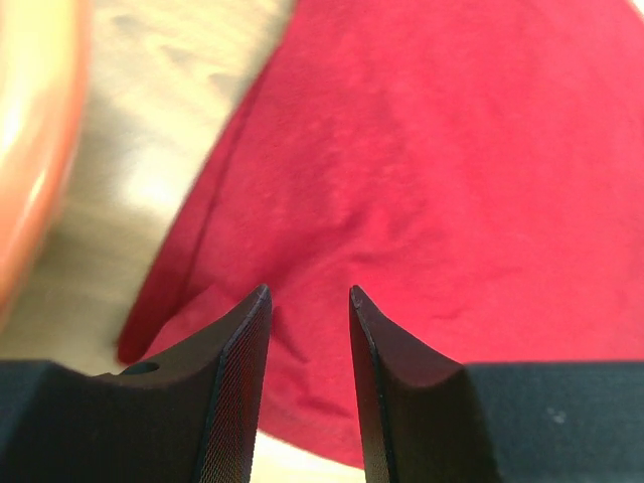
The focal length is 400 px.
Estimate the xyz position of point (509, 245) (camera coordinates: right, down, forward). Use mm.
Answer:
(154, -1, 326)

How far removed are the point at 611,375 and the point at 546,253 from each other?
0.360 m

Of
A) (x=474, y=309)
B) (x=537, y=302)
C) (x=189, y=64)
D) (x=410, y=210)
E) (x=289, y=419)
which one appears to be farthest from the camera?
(x=537, y=302)

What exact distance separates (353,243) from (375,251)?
1.8 cm

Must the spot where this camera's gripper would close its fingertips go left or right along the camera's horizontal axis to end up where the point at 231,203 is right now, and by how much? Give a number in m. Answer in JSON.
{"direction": "left", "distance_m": 0.046}

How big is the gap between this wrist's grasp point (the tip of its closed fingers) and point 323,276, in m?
0.103

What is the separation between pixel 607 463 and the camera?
0.094 feet

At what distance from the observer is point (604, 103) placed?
14.77 inches

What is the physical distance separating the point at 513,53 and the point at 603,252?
0.215m

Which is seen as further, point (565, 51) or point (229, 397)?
point (565, 51)

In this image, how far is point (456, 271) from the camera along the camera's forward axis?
0.301 m

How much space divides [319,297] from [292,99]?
12.3 cm

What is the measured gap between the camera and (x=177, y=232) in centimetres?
21.3

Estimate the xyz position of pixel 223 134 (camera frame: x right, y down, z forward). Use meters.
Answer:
(-0.057, -0.063, 0.221)

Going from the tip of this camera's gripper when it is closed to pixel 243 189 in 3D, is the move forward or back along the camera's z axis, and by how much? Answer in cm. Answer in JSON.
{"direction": "forward", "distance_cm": 7.8}

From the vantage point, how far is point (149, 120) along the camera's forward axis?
204 millimetres

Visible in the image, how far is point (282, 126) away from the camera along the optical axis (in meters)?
0.235

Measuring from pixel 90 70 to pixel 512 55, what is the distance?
30.5cm

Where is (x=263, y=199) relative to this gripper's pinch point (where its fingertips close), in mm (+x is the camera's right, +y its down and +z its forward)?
(-30, -46, 84)

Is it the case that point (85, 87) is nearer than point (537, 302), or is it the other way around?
point (85, 87)

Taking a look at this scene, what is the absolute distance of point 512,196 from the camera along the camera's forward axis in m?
0.326

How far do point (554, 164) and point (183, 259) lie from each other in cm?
32.2

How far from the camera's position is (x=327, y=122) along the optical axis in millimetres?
248

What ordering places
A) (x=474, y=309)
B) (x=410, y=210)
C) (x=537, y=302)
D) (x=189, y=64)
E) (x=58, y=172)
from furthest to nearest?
(x=537, y=302) > (x=474, y=309) > (x=410, y=210) > (x=189, y=64) > (x=58, y=172)

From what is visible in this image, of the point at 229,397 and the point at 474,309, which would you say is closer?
the point at 229,397

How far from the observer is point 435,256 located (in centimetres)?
29.1

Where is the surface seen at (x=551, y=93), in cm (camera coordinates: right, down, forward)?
(19.9, -13.4, 34.2)
